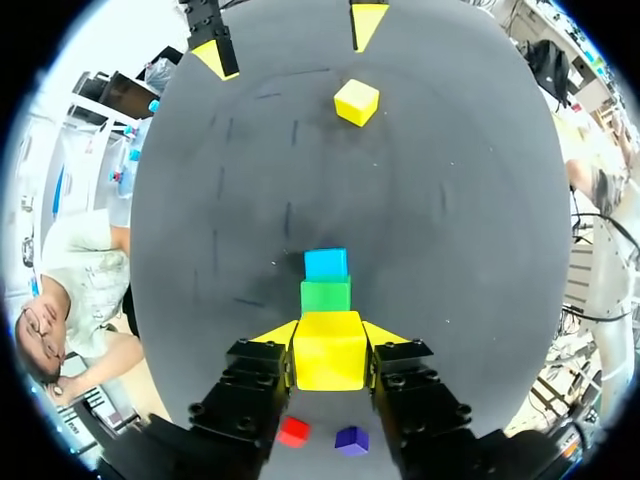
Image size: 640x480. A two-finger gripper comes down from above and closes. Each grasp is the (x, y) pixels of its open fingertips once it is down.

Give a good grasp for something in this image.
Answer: [[332, 97], [389, 108]]

